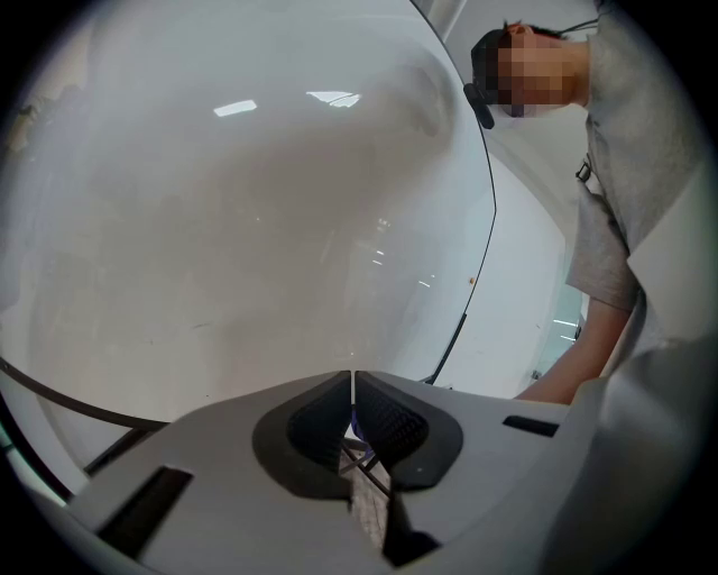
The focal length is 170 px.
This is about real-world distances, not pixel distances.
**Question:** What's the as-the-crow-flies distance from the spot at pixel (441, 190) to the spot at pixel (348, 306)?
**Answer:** 287 mm

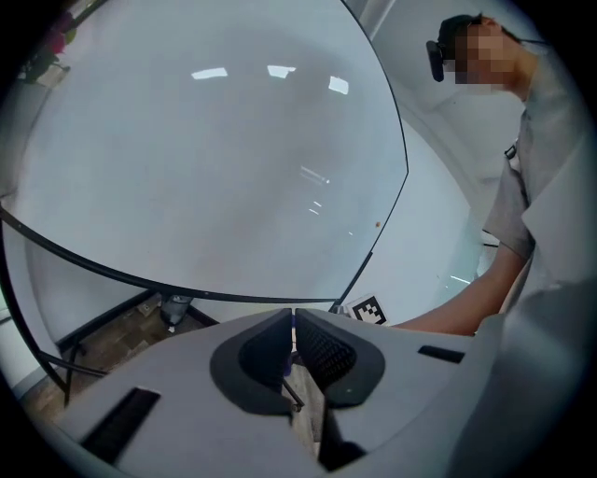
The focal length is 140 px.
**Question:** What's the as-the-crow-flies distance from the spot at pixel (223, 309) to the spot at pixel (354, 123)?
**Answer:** 1399 mm

